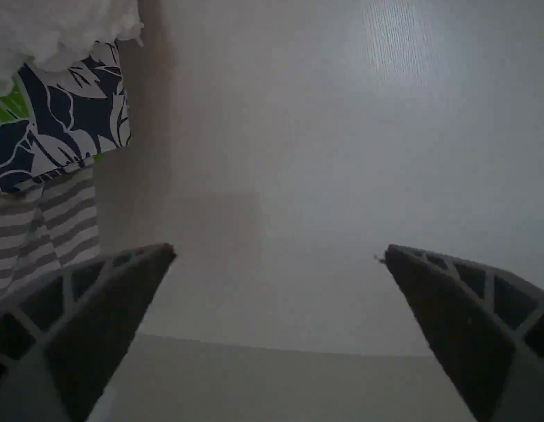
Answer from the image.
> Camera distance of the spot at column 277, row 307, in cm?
56cm
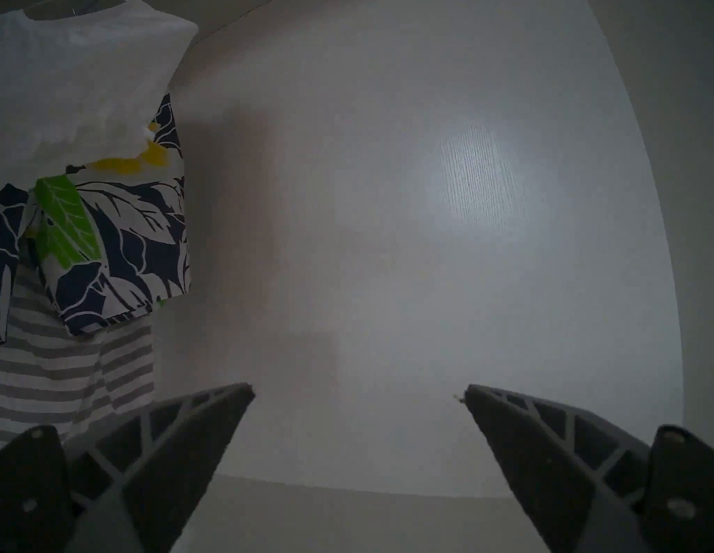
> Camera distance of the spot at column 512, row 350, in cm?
44cm
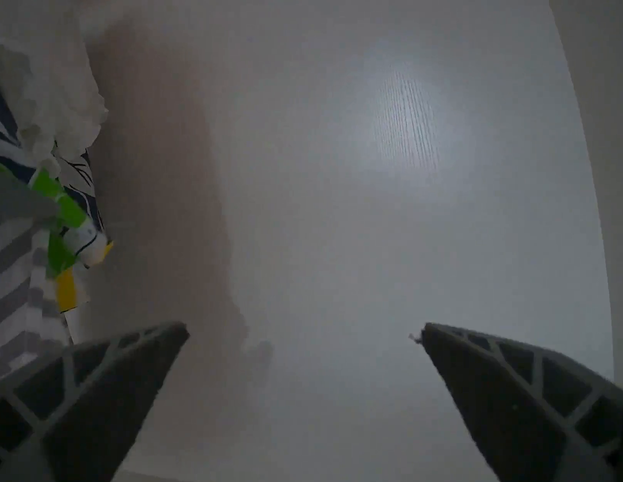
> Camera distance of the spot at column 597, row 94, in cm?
34cm
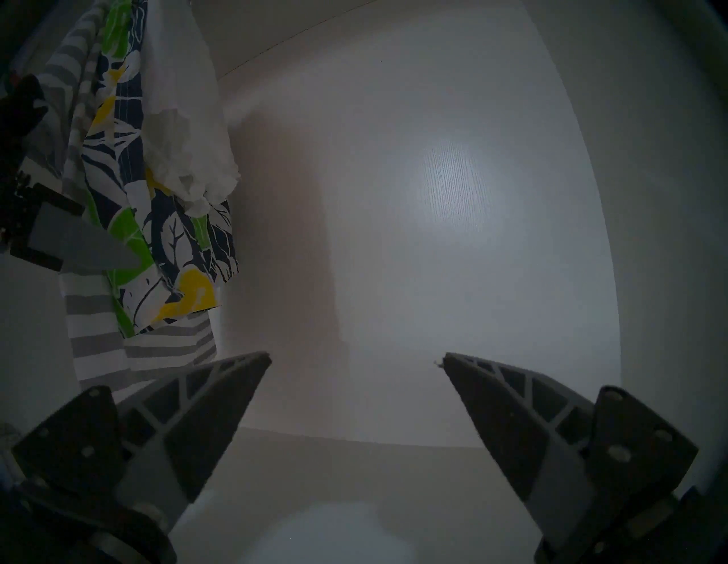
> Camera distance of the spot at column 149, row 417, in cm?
6cm
